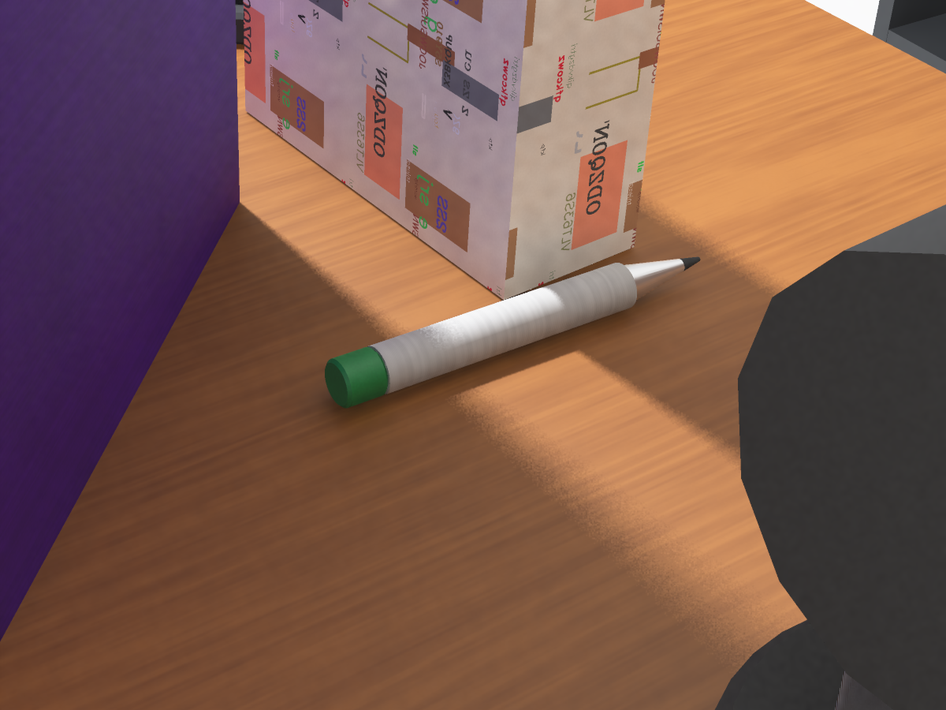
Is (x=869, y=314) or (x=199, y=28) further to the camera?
(x=199, y=28)

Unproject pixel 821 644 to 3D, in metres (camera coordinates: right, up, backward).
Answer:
(0.082, -0.068, -0.432)

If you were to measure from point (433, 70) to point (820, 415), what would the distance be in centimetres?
29.3

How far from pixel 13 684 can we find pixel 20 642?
1.5cm

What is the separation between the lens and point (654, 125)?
0.71 meters

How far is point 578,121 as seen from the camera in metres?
0.58

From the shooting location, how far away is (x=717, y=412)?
1.843 ft

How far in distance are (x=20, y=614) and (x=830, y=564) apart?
0.754ft

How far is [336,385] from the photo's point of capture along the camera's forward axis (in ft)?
1.80

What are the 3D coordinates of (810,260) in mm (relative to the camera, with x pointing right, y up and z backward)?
(117, 33, -636)

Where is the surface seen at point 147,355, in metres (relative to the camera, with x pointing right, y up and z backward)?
(-0.100, 0.000, -0.560)

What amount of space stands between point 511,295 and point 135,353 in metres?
0.13

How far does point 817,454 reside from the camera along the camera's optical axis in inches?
13.05

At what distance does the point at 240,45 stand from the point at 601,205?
0.676 feet

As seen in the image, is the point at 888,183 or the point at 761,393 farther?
the point at 888,183

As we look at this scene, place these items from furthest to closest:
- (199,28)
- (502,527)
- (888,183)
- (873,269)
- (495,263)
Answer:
(888,183) → (495,263) → (199,28) → (502,527) → (873,269)

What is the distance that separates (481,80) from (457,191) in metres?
0.04

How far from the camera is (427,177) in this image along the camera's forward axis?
2.020ft

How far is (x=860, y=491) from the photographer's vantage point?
1.069 feet

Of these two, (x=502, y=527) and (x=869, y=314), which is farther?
(x=502, y=527)

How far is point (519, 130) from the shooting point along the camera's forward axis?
568 millimetres

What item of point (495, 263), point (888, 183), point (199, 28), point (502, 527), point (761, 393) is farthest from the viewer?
point (888, 183)

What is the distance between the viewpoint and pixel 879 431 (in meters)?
0.32
